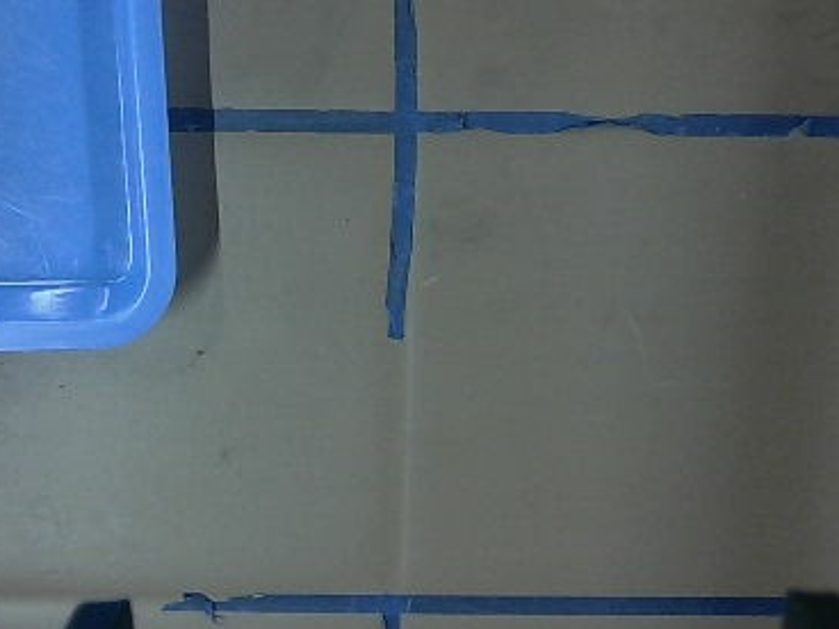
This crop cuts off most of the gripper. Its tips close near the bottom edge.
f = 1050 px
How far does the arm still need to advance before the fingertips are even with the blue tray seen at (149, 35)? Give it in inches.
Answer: About 11.3 in.
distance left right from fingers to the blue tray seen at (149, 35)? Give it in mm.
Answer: Left by 105 mm.
